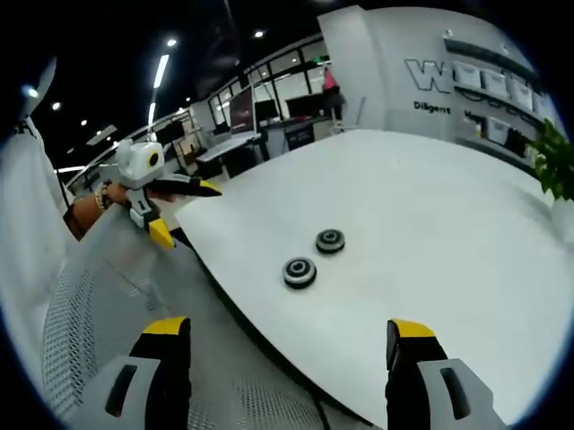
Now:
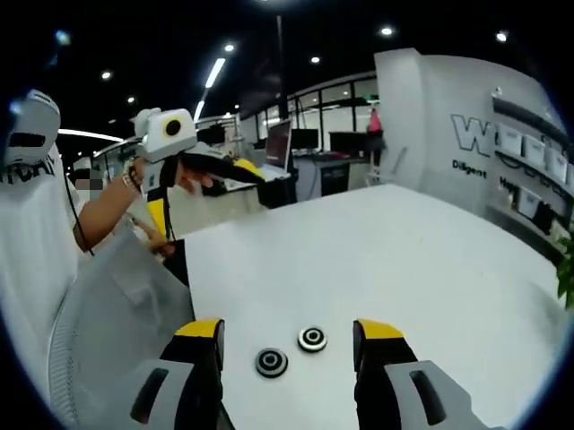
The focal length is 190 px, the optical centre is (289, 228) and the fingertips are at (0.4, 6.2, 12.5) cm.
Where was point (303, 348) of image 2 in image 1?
[323, 251]
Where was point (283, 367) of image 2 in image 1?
[312, 272]
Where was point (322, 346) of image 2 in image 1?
[341, 245]
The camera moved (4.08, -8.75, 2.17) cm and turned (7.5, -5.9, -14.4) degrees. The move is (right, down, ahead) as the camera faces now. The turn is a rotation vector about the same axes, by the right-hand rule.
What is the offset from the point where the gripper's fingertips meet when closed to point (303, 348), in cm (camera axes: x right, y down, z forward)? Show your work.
Match in image 1: (323, 251)
Lens distortion: too large to triangulate
Depth ≈ 22.7 cm
Right of the camera ≈ 2.0 cm
Down from the camera ≈ 16.9 cm
Offset = (right, down, depth) − fingertips = (2.0, 16.9, 22.7) − (0.4, 6.2, 12.5) = (1.6, 10.7, 10.2) cm
Would the fingertips close on that exact spot? no
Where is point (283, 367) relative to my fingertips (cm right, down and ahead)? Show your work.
Match in image 1: (312, 272)
Lens distortion: too large to triangulate
Depth ≈ 19.5 cm
Right of the camera ≈ -0.7 cm
Down from the camera ≈ 17.8 cm
Offset = (right, down, depth) − fingertips = (-0.7, 17.8, 19.5) − (0.4, 6.2, 12.5) = (-1.1, 11.6, 7.0) cm
Would the fingertips close on that exact spot? no
